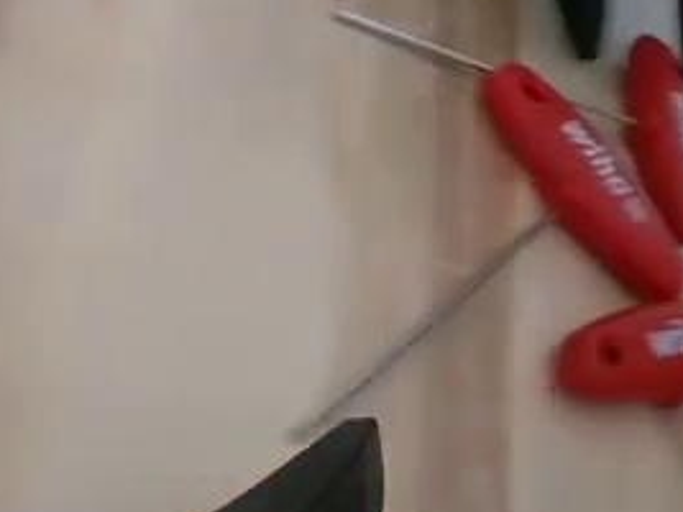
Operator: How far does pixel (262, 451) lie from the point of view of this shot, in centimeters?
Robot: Roughly 14.8 centimeters.
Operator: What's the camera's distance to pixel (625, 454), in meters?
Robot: That's 0.189 meters.
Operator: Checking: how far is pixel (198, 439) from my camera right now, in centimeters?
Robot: 14.4 centimeters.
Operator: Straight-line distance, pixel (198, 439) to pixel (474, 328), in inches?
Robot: Looks like 2.7 inches.
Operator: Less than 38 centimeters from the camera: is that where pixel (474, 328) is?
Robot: yes
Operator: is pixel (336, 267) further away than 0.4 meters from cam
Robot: no
